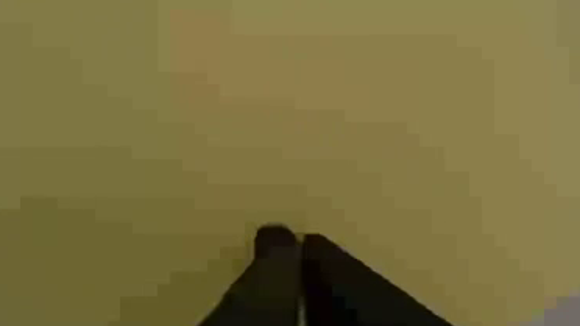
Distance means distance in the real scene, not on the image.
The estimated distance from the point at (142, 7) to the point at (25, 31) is 2.4cm.
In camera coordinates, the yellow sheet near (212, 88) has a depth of 10.6cm.
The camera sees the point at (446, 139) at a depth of 11.8cm.
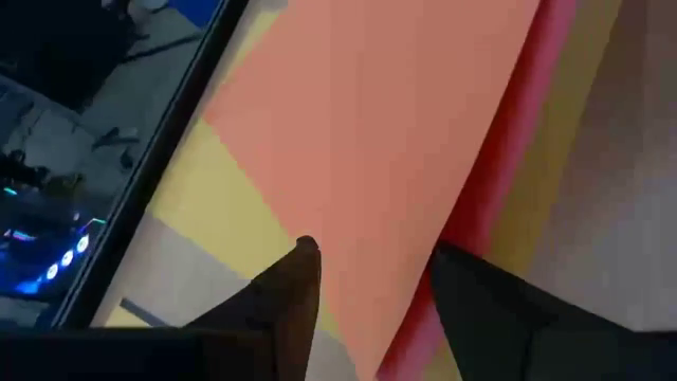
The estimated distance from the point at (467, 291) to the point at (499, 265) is 8.7cm.
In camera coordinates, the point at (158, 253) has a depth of 29.0cm.
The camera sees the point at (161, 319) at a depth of 25.3cm.
